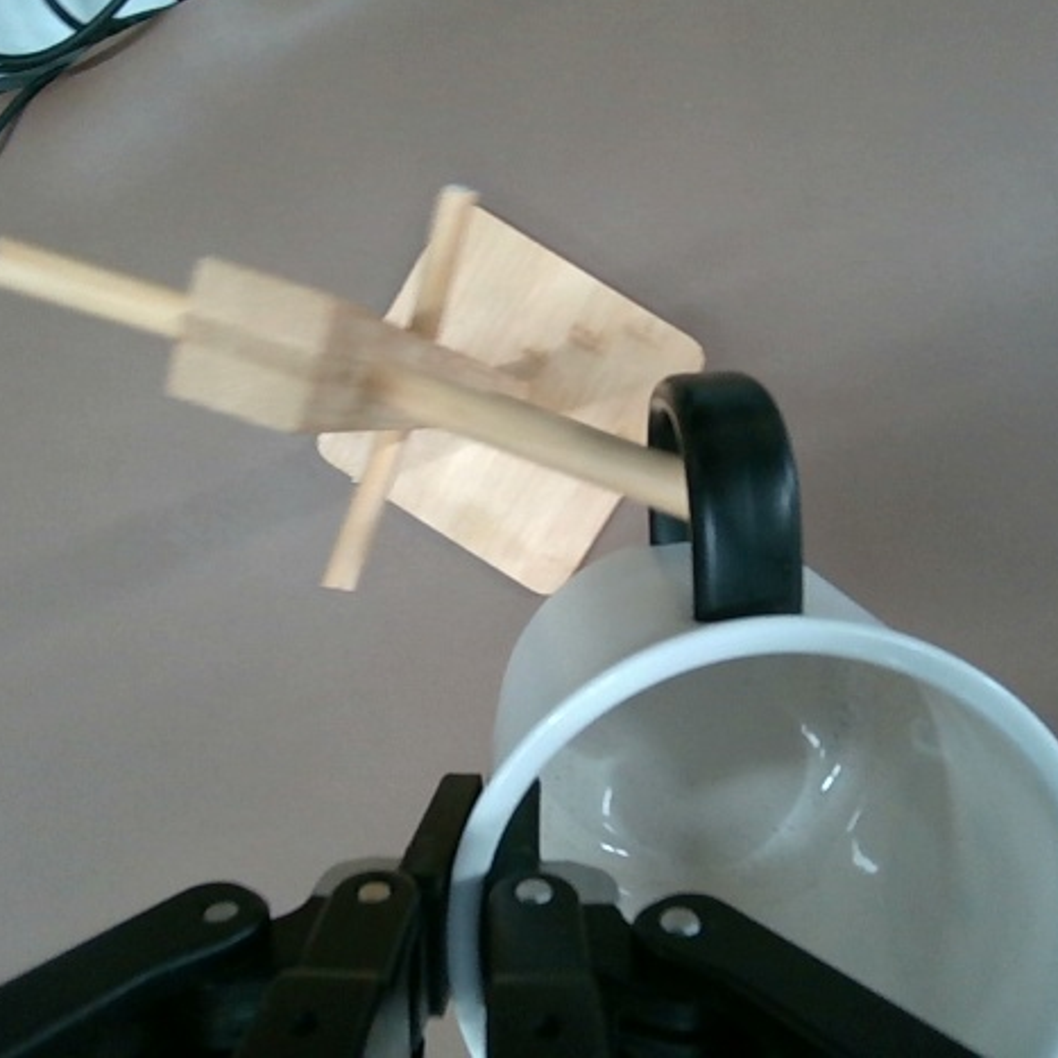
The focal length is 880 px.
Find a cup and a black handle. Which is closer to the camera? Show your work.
Cup: pixel (785, 757), depth ≈ 20.5 cm
Black handle: pixel (719, 422), depth ≈ 13.4 cm
Compare the depths: 13.4 < 20.5
Answer: black handle
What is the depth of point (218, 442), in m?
0.508
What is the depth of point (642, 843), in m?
0.213
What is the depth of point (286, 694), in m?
0.519
